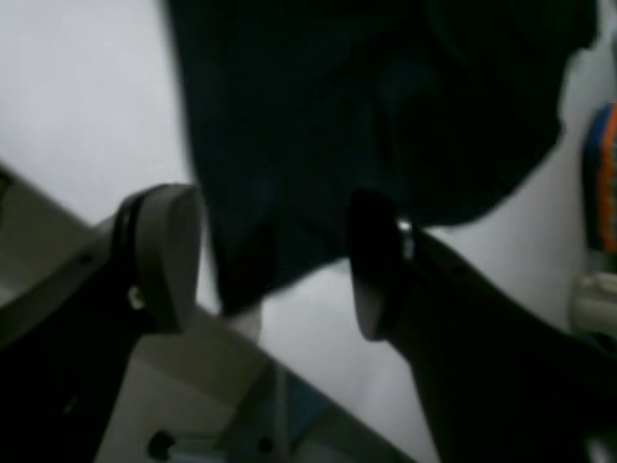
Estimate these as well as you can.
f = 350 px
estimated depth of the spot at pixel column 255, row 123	165 mm
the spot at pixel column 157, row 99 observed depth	134 mm
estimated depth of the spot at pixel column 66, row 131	115 mm
